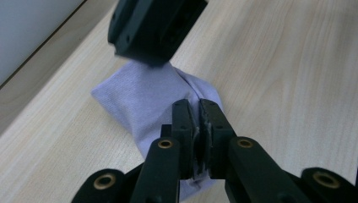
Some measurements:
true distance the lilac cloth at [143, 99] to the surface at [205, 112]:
3.3 centimeters
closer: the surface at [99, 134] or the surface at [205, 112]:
the surface at [205, 112]
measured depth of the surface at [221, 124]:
7.2 centimeters
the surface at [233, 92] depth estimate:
14.2 centimeters
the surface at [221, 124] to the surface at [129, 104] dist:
4.9 centimeters
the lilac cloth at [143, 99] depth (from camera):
9.5 centimeters
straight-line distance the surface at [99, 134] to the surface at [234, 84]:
11.0 centimeters
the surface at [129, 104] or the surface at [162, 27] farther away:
the surface at [129, 104]
